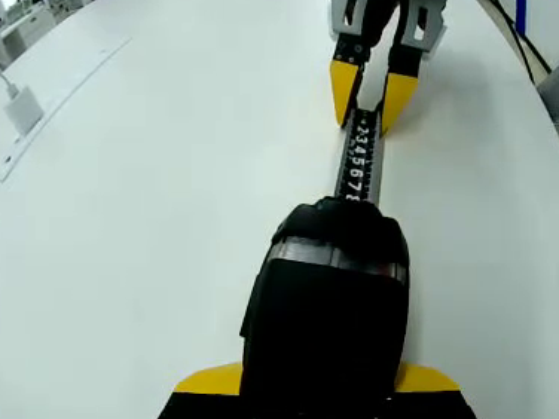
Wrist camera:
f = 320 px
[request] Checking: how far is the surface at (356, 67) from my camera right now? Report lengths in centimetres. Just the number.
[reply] 20.5
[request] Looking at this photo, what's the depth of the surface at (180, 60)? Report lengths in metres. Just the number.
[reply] 0.337
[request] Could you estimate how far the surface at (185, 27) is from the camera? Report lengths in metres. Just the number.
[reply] 0.407
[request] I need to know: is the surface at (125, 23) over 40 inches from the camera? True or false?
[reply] False.
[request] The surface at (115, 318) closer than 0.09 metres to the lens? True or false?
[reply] False.
